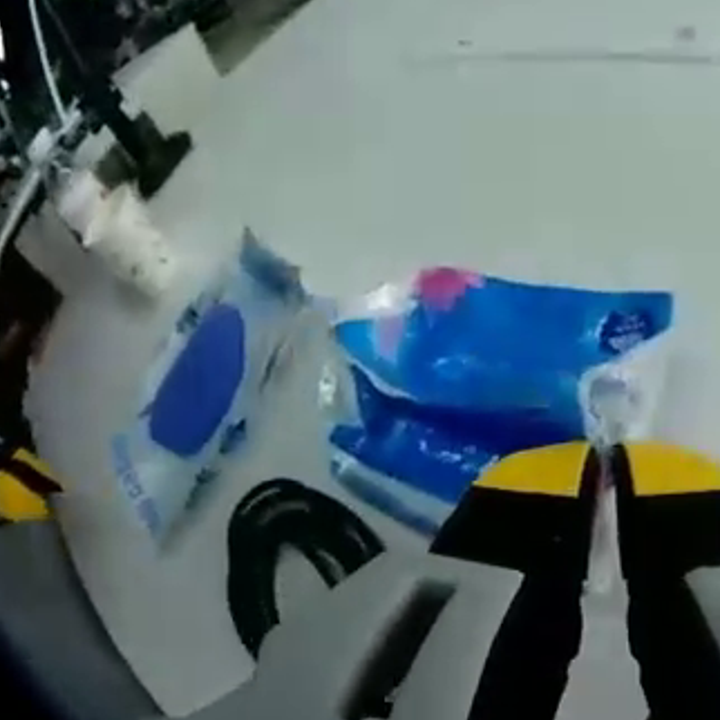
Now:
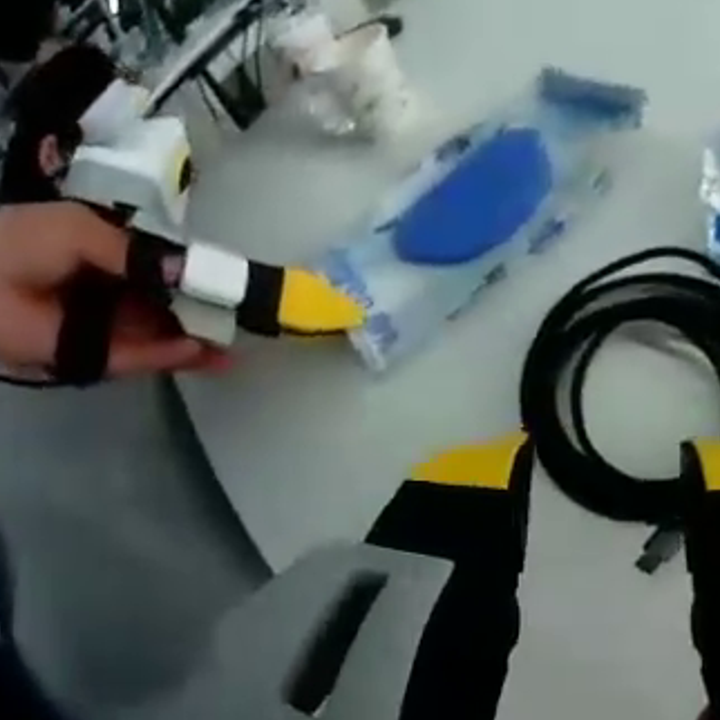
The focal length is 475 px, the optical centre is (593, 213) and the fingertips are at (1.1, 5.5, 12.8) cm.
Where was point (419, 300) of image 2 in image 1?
[167, 489]
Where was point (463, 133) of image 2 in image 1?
[195, 301]
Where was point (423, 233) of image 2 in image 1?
[164, 422]
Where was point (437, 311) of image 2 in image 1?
[178, 501]
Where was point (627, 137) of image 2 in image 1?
[296, 314]
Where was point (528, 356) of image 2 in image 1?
[228, 558]
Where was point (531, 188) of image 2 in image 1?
[229, 377]
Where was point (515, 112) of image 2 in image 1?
[231, 275]
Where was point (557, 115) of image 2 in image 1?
[251, 287]
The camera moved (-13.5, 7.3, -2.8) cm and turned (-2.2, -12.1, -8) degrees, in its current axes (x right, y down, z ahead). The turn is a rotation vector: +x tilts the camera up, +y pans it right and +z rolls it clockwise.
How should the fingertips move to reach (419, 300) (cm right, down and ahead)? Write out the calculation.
In image 1: (167, 489)
Lens distortion: too large to triangulate
Depth ≈ 23.4 cm
Right of the camera ≈ -9.1 cm
Down from the camera ≈ 4.6 cm
From the fingertips = (right, down, depth) - fingertips = (-9.1, 4.6, 23.4) - (1.1, 5.5, 12.8) = (-10.2, -0.9, 10.6) cm
Between the fingers? no
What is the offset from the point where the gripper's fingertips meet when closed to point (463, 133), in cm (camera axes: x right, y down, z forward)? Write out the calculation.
In image 1: (195, 301)
Lens distortion: too large to triangulate
Depth ≈ 32.5 cm
Right of the camera ≈ -9.2 cm
Down from the camera ≈ -5.7 cm
From the fingertips = (right, down, depth) - fingertips = (-9.2, -5.7, 32.5) - (1.1, 5.5, 12.8) = (-10.3, -11.2, 19.7) cm
Between the fingers? no
